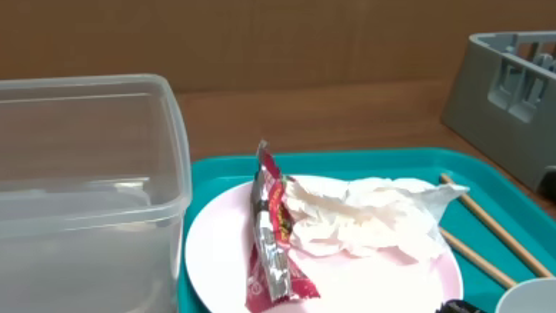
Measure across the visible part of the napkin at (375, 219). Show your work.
Physical span ≈ 5.8 cm
Edge pixels: (374, 253), (377, 177)
Apparent span = √((377 - 374)² + (253 - 177)²) = 76 px
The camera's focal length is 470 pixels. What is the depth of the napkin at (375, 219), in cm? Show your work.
Distance = focal length · physical span / apparent span = 470 · 5.8 / 76 = 35.9 cm
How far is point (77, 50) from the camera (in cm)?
57.3
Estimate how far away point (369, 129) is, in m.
0.55
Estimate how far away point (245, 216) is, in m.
0.38
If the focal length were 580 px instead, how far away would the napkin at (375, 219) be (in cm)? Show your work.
Distance = focal length · physical span / apparent span = 580 · 5.8 / 76 = 44.3 cm
